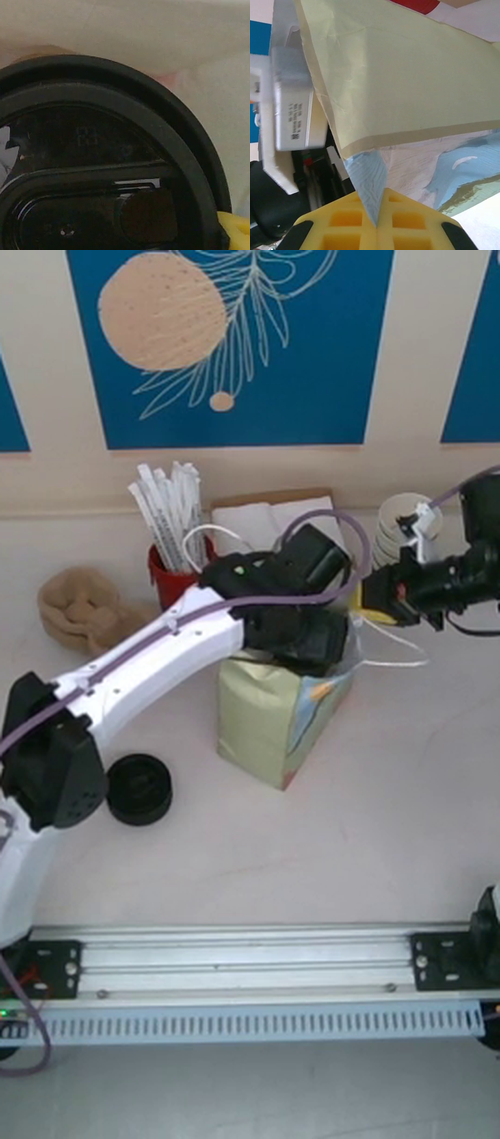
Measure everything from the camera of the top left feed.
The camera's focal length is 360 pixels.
Question: How far away from the viewer does the takeout coffee at [70, 190] sit in meters?
Answer: 0.086

Question: Give me the direct distance from the point at [138, 99] to the takeout coffee at [70, 190]. [meters]
Answer: 0.029

Question: Estimate how far the point at [188, 239] lies from the point at [125, 217] in the physical scene. [meters]
Answer: 0.015

